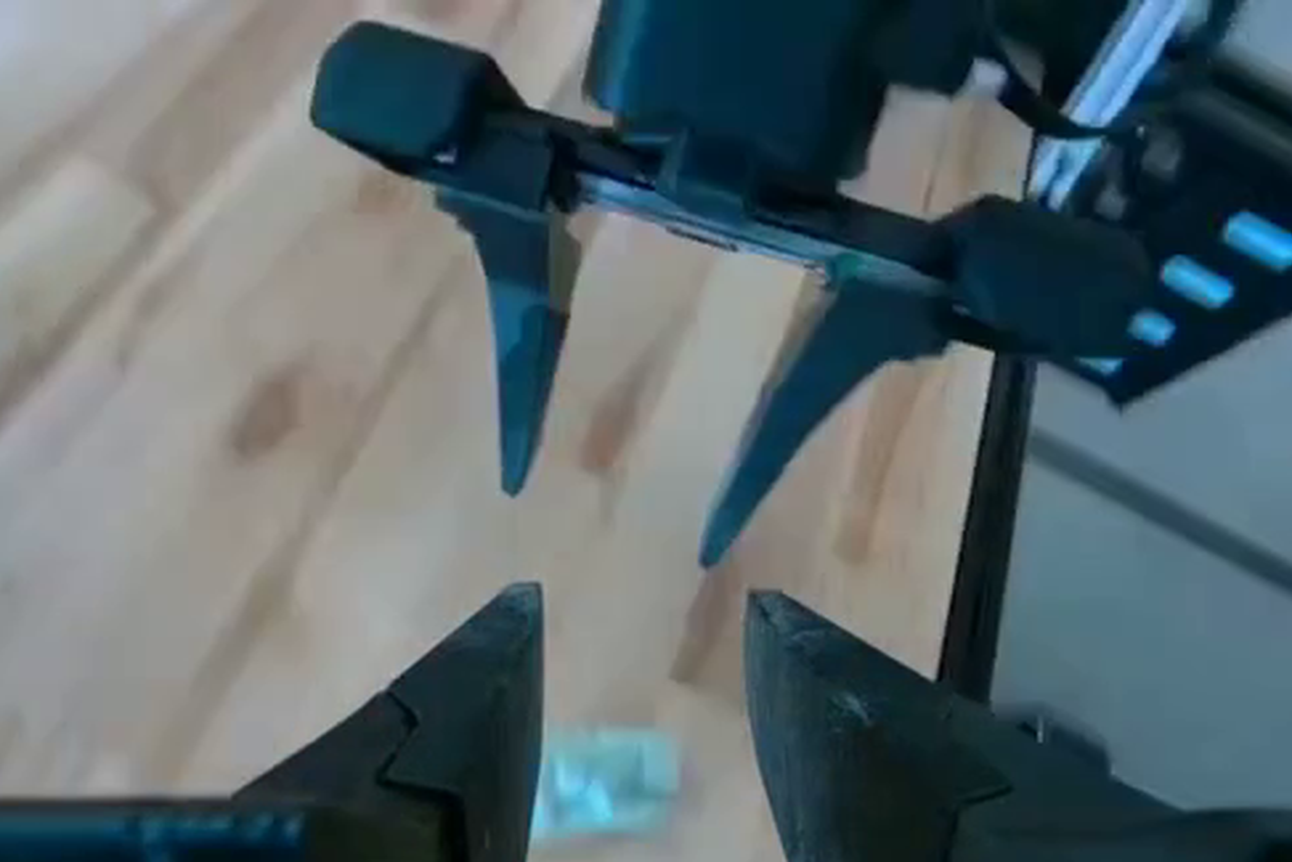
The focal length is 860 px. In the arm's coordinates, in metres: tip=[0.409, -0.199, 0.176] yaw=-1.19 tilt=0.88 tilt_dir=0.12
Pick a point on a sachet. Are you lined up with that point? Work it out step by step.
Sachet: pixel (606, 783)
Where the gripper would land, going straight down: (439, 808)
Error right in the image ≈ 0.048 m
Error up in the image ≈ 0.008 m
Image right, in the arm's axes = (cos(yaw), sin(yaw)) = (cos(-1.19), sin(-1.19)) = (0.372, -0.928)
Image up, in the arm's axes = (-sin(yaw), cos(yaw)) = (0.928, 0.372)
Move = error right × image right + error up × image up = 0.048 × (0.372, -0.928) + 0.008 × (0.928, 0.372) = (0.025, -0.042) m
New position = tip + move = (0.409, -0.199) + (0.025, -0.042) = (0.434, -0.241) m
Distance to move = √(0.025² + (-0.042)²) = 0.049 m
Lined up (within 0.02 m)? 0.049 ≥ 0.02, so no
